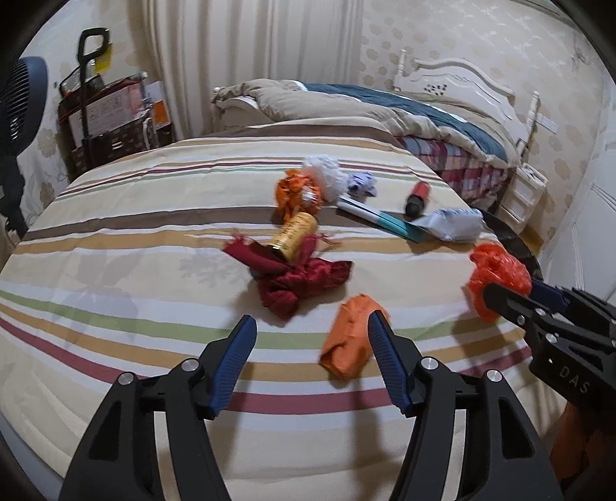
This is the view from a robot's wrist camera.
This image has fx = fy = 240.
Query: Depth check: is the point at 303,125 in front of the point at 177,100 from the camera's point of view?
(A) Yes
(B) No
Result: A
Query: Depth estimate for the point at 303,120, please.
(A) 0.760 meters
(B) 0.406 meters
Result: B
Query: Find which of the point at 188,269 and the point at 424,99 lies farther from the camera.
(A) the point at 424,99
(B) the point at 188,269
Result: A
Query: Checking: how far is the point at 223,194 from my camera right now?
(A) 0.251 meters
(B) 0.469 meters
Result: A
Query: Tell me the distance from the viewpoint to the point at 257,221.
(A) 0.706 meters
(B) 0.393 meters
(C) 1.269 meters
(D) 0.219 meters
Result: D
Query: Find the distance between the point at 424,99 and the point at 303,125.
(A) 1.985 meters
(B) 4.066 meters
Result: A
